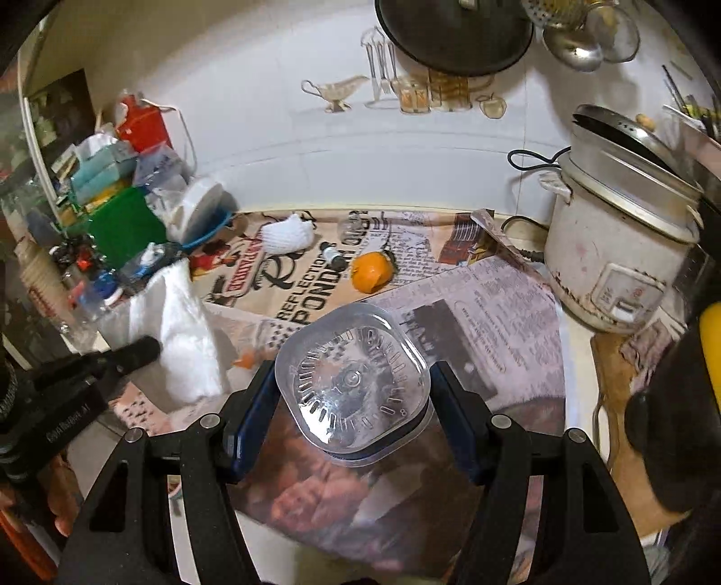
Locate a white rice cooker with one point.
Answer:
(626, 251)

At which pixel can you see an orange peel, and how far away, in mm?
(371, 269), 415 mm

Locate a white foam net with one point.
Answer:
[288,234]

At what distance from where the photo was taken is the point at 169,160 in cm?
51.4

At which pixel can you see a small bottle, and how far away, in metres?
[333, 256], 0.472 metres

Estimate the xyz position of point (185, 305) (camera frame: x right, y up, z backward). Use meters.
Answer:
(-0.114, -0.005, -0.164)

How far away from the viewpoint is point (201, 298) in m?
0.494

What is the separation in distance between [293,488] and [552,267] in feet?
1.463

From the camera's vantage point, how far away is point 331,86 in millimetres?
394

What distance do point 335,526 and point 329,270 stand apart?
1.285 ft

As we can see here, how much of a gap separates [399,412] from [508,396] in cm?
24.4

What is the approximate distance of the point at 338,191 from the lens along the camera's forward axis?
55.6cm

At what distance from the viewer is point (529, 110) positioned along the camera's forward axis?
30.9cm

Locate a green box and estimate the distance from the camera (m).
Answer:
(121, 229), 0.478 m

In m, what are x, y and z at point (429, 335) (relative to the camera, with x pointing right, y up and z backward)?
(0.101, -0.050, -0.353)

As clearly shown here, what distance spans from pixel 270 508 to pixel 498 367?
30.8 centimetres

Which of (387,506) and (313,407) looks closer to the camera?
(313,407)

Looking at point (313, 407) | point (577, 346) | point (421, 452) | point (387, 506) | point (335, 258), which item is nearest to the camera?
point (313, 407)

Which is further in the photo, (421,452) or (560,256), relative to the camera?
(560,256)

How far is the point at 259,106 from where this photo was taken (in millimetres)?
451

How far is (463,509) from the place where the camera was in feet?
0.631

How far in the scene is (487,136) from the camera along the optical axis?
1.235 feet

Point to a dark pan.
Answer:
(455,32)
